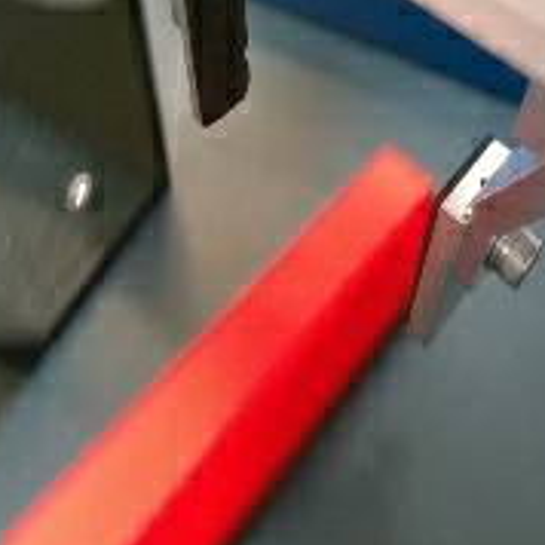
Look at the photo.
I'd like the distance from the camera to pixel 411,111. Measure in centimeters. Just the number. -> 24.7
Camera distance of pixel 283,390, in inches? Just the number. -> 5.3
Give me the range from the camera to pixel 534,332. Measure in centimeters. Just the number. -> 18.1
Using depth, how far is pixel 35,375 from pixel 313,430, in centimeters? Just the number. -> 10.0
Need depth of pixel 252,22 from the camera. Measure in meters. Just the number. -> 0.286
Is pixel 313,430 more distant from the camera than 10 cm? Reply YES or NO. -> YES
